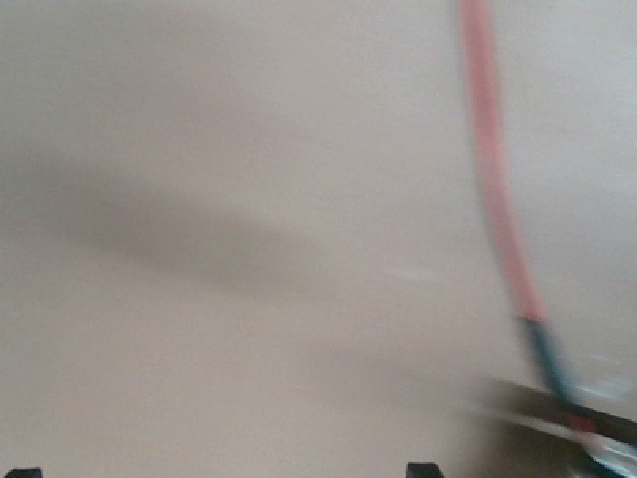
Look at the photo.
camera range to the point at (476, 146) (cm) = 29
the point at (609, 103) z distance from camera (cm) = 28
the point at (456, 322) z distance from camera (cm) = 31
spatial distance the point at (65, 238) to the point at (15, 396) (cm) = 10
